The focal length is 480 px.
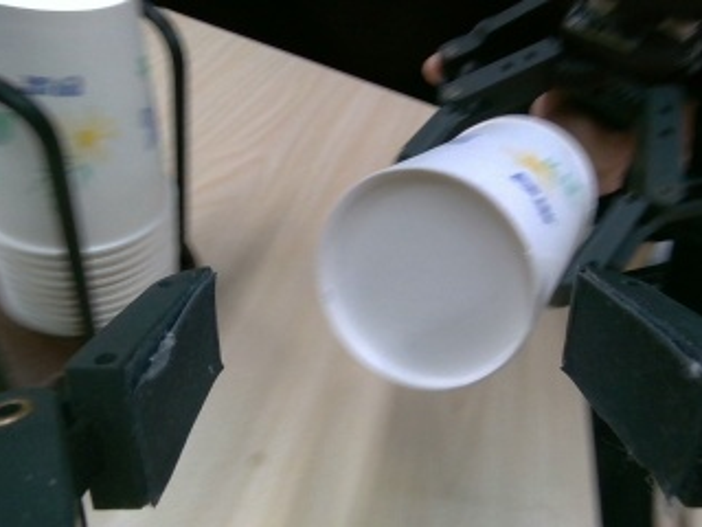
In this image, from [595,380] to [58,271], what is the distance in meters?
0.173

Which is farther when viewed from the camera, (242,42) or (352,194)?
(242,42)

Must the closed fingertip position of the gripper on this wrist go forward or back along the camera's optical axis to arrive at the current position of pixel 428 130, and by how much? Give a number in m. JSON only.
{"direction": "forward", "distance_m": 0.064}

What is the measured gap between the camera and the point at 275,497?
18.6 centimetres

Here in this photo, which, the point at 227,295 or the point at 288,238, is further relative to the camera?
the point at 288,238

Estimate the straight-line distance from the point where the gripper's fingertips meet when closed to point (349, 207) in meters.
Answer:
0.022

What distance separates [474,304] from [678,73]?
12.8 cm

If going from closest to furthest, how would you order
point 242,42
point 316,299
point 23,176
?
point 23,176 → point 316,299 → point 242,42

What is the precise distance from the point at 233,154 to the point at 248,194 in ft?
0.151

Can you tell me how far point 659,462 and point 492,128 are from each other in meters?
0.101

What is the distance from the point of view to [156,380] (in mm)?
70

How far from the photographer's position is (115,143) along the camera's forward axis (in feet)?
0.502

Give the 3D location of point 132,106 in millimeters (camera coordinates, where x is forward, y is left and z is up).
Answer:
(153, 71, 51)

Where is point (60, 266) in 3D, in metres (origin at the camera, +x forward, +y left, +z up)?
(0.168, 0.104, -0.001)

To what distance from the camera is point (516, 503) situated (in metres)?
0.209

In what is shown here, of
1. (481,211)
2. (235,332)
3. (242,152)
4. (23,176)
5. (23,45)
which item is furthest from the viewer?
(242,152)

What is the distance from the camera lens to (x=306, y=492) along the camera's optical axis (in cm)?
18.9

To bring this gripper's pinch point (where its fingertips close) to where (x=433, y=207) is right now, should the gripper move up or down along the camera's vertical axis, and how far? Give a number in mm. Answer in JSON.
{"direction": "up", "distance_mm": 19}

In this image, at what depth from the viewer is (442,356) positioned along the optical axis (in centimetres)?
11.2

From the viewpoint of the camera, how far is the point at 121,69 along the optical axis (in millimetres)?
144

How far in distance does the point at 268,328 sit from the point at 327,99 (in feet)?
0.894

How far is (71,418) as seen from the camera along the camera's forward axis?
63mm

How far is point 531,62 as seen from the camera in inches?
7.00

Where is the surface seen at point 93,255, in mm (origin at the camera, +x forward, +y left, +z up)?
(169, 93, 3)

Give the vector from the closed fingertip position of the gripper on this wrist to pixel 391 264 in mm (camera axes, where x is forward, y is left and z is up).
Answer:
(0, 0, 6)

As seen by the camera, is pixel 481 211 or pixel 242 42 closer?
pixel 481 211

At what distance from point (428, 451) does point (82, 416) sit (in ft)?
0.593
